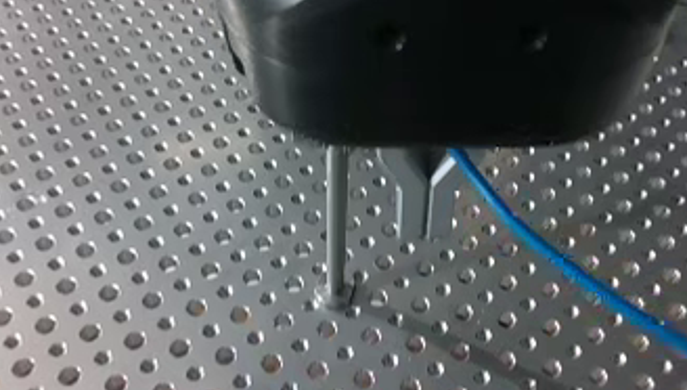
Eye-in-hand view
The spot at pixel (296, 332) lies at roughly 285 millimetres from the camera.
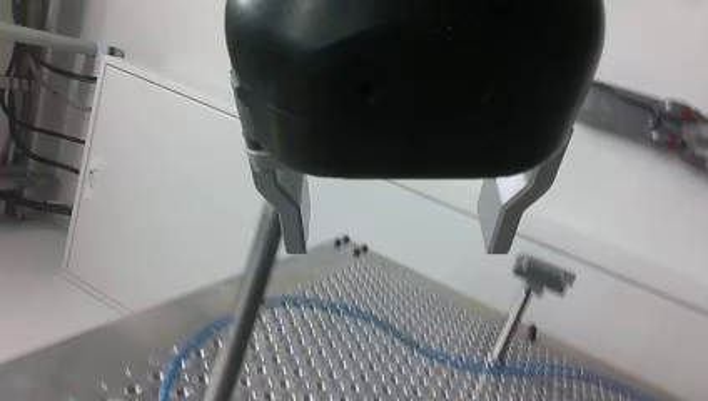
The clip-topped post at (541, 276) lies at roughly 446 millimetres from the camera.
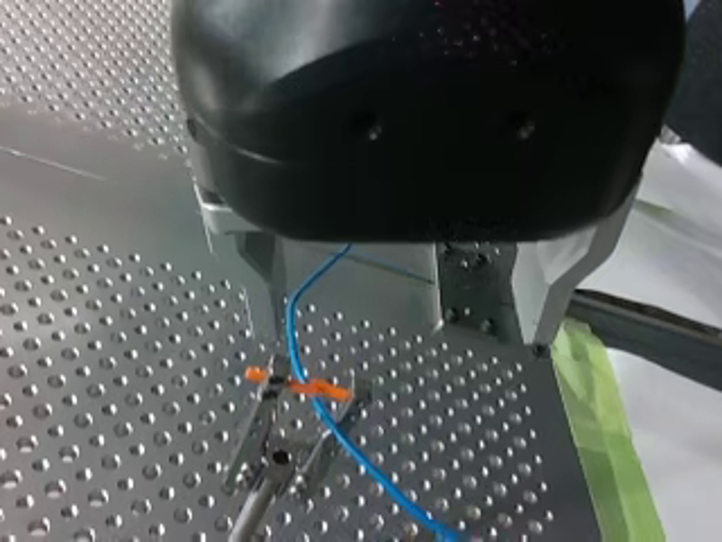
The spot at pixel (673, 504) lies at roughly 454 millimetres from the camera.
